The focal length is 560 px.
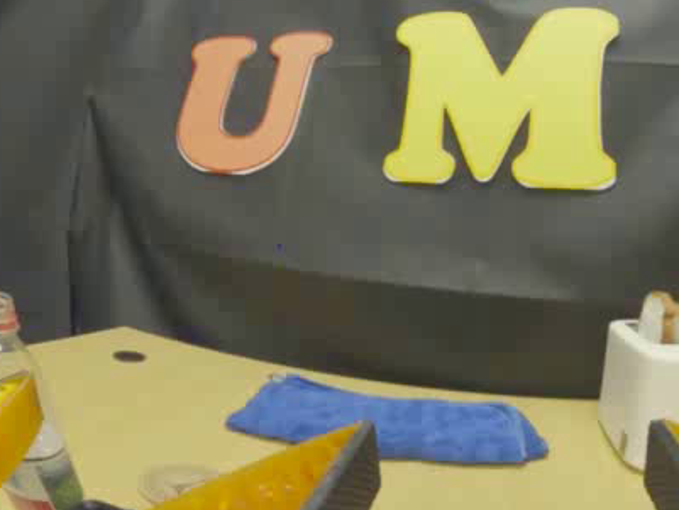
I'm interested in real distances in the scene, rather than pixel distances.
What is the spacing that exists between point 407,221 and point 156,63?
0.74 m

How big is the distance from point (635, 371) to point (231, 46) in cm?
97.9

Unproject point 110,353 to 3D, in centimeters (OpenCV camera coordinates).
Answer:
(-40.7, 19.5, 86.5)

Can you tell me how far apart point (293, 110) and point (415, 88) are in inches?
9.13

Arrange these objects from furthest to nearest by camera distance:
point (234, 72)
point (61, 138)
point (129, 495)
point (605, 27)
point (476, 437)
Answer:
point (61, 138) → point (234, 72) → point (605, 27) → point (476, 437) → point (129, 495)

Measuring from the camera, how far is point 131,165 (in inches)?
42.70

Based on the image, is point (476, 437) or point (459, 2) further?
point (459, 2)

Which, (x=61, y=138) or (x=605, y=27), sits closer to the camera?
(x=605, y=27)

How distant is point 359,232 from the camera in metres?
0.85

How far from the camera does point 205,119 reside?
1025 mm

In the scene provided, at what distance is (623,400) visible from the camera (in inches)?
20.79

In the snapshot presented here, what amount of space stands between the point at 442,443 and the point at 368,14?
78.8 cm

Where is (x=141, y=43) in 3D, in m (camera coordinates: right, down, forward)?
(-0.514, -0.529, 1.148)

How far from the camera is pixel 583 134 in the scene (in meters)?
0.69

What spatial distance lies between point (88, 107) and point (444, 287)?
37.99 inches

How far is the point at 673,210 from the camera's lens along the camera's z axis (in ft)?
2.03

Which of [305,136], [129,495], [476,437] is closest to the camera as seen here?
[129,495]

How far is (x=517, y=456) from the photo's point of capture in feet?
1.75

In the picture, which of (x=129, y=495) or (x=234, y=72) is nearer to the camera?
(x=129, y=495)

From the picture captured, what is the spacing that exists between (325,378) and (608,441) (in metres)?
0.44

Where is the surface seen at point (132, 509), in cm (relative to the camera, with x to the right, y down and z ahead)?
(-20.6, 25.3, 40.9)

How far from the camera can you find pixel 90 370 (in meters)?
0.77

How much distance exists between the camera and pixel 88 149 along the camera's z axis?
3.786ft
